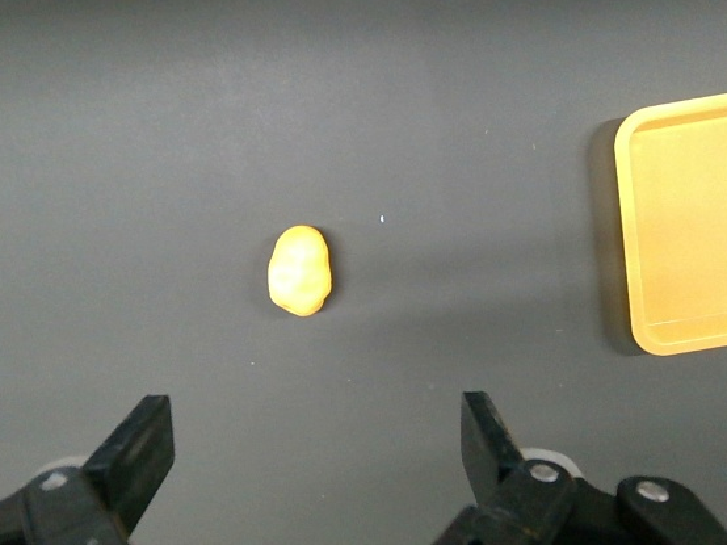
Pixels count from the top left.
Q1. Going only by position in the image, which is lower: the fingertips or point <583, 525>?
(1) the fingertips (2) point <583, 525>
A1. (2) point <583, 525>

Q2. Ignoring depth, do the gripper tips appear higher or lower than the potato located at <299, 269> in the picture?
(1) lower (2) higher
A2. (1) lower

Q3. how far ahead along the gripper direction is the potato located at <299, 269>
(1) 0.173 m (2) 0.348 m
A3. (2) 0.348 m

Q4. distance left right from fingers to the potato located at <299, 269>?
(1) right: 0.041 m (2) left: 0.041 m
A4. (2) left: 0.041 m

